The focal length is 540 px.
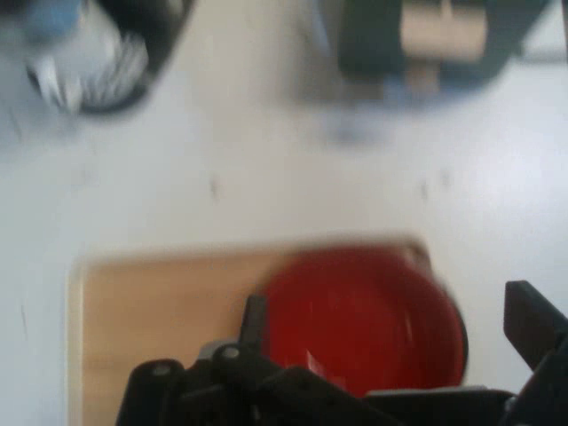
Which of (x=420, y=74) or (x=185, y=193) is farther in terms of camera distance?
(x=185, y=193)

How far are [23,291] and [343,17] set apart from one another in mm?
350

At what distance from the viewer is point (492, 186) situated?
451 millimetres

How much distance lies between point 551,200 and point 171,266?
32.2 cm

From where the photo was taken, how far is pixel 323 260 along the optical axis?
0.443 meters

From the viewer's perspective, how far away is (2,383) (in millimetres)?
459

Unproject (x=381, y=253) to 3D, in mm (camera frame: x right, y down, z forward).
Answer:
(81, 35, 451)

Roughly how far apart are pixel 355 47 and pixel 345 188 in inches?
4.65

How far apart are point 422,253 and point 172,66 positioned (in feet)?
0.908

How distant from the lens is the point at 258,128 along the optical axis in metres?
0.473

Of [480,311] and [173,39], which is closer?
[480,311]

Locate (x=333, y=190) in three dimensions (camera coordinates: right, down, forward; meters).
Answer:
(0.042, -0.019, 0.461)

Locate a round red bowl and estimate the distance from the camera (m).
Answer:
(369, 314), 0.437 m

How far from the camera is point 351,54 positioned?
417 millimetres

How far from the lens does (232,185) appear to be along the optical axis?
0.468m

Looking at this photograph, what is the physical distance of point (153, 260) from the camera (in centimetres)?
46.4

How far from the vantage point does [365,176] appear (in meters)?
0.461

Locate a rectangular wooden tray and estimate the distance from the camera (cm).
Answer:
(160, 311), 45.7 cm
